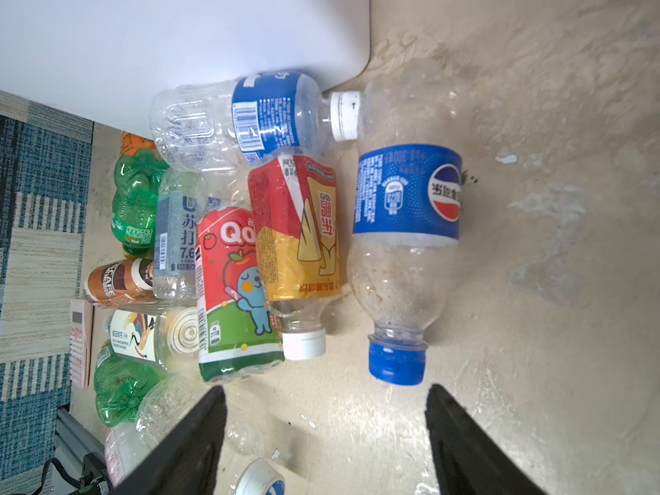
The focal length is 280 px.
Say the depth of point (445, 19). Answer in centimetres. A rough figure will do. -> Somewhere near 19 centimetres.
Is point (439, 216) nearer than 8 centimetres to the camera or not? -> No.
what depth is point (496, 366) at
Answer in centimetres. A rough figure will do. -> Approximately 16 centimetres.
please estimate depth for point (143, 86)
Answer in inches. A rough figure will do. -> Roughly 9 inches.
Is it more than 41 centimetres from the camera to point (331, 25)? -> No.
